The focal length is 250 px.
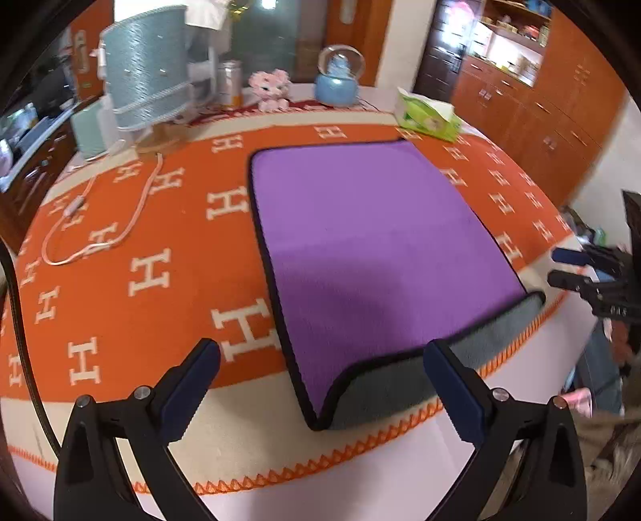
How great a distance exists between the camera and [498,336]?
0.181 m

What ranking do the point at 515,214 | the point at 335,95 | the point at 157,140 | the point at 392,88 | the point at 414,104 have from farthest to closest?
the point at 392,88 > the point at 335,95 > the point at 414,104 > the point at 515,214 > the point at 157,140

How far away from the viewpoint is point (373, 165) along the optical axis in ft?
1.043

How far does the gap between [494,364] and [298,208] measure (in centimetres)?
25.8

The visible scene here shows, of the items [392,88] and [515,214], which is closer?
[515,214]

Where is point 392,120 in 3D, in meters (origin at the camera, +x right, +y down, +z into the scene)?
(0.164, -0.337, 0.456)

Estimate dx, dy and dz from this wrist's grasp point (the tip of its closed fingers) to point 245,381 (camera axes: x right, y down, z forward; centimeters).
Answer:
(-5.3, 4.5, 3.1)

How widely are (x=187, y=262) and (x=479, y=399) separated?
23.7 cm

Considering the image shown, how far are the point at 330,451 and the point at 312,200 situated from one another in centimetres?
23.8

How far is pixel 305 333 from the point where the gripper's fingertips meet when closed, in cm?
5.5

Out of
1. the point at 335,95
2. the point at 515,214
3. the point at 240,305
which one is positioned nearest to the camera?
the point at 240,305

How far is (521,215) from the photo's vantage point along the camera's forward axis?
0.331 metres

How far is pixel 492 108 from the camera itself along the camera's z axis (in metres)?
1.279

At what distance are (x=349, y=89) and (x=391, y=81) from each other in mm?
388

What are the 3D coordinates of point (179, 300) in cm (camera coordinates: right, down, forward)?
(-12.0, 2.5, 18.8)

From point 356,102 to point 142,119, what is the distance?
0.484 m

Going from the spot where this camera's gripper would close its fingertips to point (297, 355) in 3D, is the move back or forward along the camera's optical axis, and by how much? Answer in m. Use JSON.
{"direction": "forward", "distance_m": 0.043}

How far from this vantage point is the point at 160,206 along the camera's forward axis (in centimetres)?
24.5

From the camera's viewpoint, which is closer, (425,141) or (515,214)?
(515,214)

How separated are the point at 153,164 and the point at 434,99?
3272 millimetres

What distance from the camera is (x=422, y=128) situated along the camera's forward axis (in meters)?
0.421

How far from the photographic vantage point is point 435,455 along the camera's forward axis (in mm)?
139

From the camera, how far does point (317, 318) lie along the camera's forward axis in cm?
19.1

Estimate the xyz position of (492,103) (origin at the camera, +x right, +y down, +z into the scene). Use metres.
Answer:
(1.404, -1.367, 1.264)

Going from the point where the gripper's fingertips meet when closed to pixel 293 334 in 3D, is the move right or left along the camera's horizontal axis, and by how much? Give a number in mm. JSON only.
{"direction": "left", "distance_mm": 19}

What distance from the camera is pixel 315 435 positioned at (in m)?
0.145

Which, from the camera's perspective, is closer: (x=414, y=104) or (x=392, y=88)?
(x=414, y=104)
